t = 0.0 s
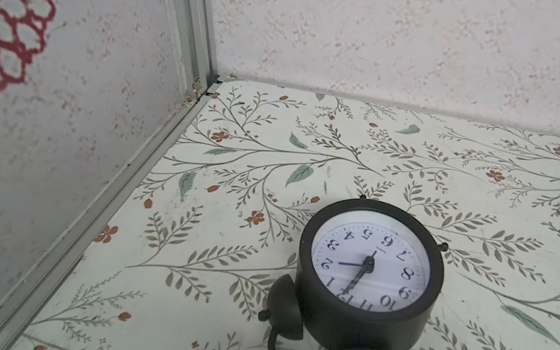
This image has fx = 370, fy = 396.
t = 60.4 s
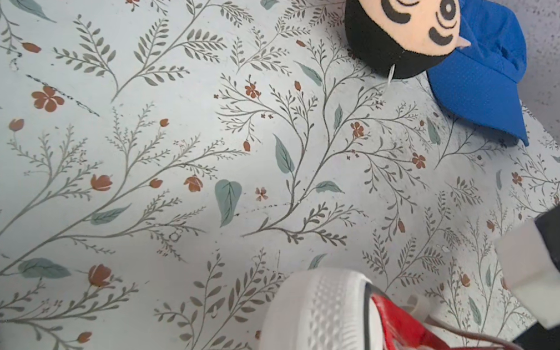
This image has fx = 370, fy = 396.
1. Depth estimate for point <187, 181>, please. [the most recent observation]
257 mm
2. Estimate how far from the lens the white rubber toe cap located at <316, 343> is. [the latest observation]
77 mm
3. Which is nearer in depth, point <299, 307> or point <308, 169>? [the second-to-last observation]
Point <299, 307>
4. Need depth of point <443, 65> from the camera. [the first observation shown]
378 mm
